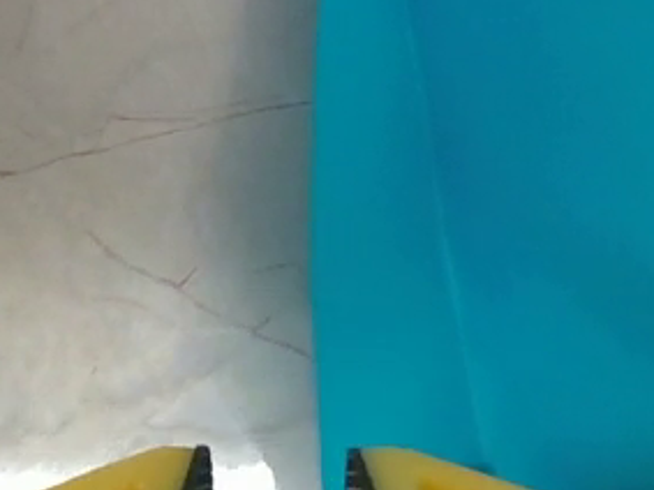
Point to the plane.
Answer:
(585, 220)

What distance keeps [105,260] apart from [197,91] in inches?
1.10

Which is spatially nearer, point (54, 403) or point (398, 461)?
point (398, 461)

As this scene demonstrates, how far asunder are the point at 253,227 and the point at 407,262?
0.092 feet

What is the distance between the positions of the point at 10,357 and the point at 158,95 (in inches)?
1.68

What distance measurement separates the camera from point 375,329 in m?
0.152

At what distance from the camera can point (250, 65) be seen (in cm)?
13.3

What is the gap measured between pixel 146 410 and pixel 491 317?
2.30 inches

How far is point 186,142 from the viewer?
132 mm

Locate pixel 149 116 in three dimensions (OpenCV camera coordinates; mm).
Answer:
(-26, -19, 128)

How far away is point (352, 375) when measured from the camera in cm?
15.2

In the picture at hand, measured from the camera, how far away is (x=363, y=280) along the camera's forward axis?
149 mm

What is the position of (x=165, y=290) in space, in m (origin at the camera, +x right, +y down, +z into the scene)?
(-0.024, 0.007, 0.136)

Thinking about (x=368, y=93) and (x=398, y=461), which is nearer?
(x=398, y=461)

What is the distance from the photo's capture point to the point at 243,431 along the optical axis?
0.482ft

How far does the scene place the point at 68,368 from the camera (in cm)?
13.3

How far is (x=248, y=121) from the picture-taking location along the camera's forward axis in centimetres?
13.5
